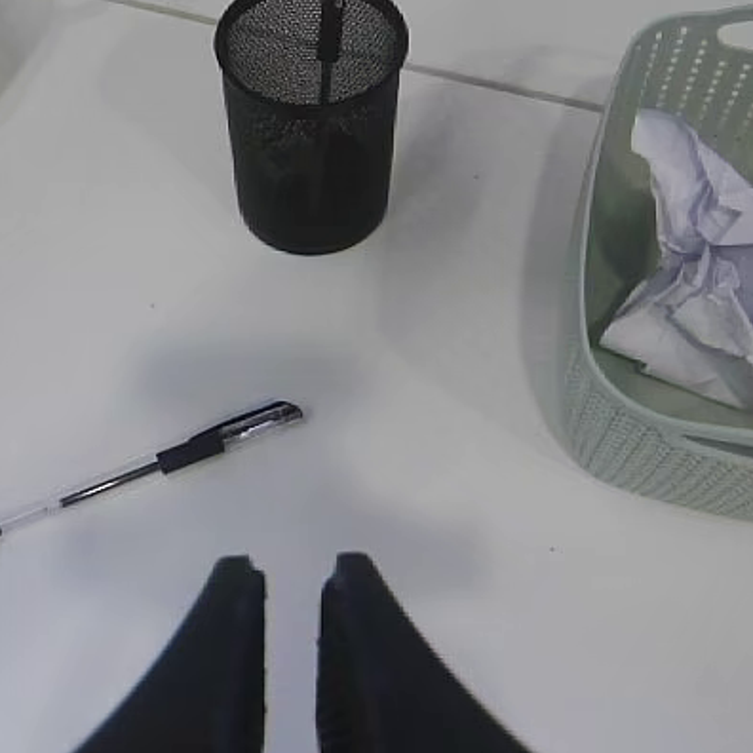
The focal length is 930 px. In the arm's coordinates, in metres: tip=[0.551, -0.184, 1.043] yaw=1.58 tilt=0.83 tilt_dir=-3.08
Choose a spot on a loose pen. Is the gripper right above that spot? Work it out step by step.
Loose pen: pixel (141, 468)
Spot straight below the gripper: (310, 717)
Offset right in the image ≈ -0.073 m
Offset up in the image ≈ 0.106 m
Image right, in the arm's axes = (cos(yaw), sin(yaw)) = (cos(1.58), sin(1.58)) = (-0.009, 1.000)
Image up, in the arm's axes = (-sin(yaw), cos(yaw)) = (-1.000, -0.009)
Move = offset right * image right + offset up * image up = -0.073 * (-0.009, 1.000) + 0.106 * (-1.000, -0.009) = (-0.105, -0.074) m
New position = tip + move = (0.551, -0.184) + (-0.105, -0.074) = (0.446, -0.258) m
Distance to move = sqrt((-0.105)^2 + (-0.074)^2) = 0.128 m
Lined up (within 0.02 m)? 0.128 >= 0.02, so no
